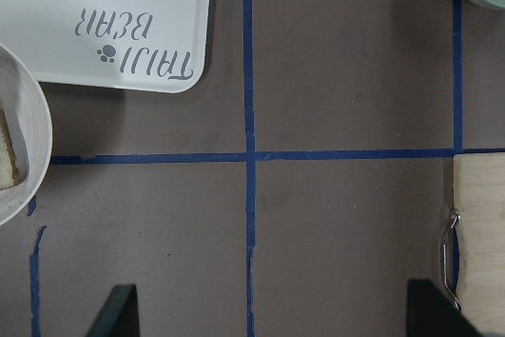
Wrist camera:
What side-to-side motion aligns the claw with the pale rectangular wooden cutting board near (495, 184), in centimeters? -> right 27cm
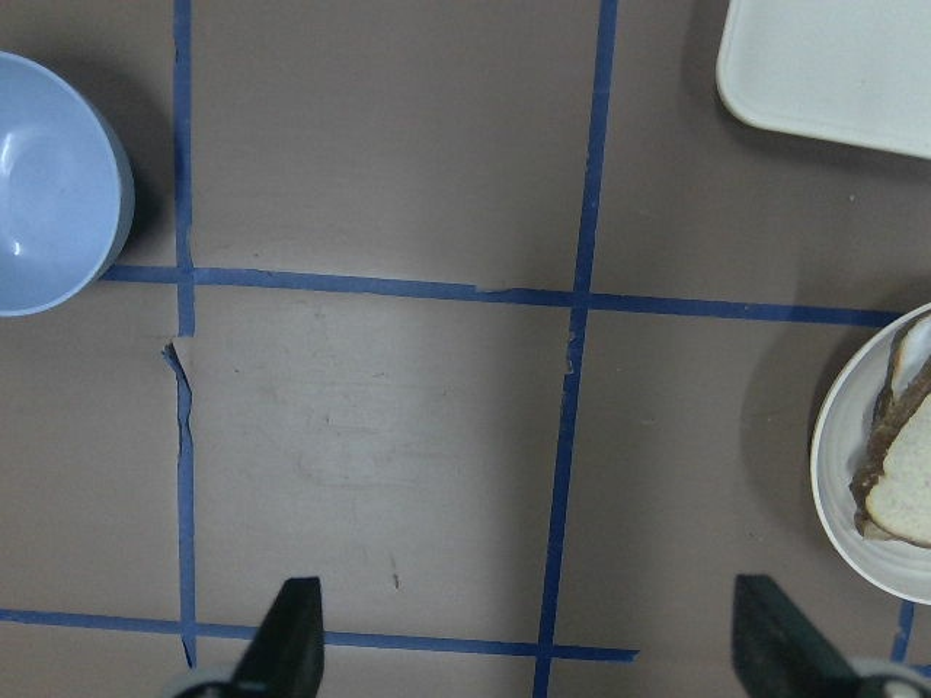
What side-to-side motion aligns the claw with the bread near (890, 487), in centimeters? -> right 23cm
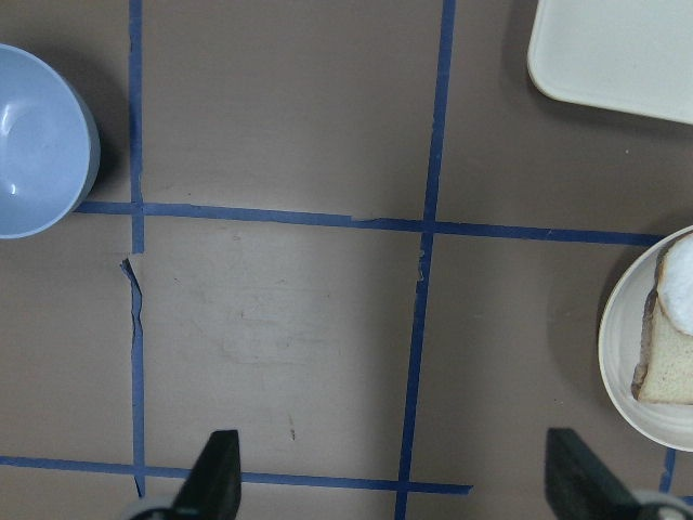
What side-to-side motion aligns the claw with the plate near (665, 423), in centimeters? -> right 26cm
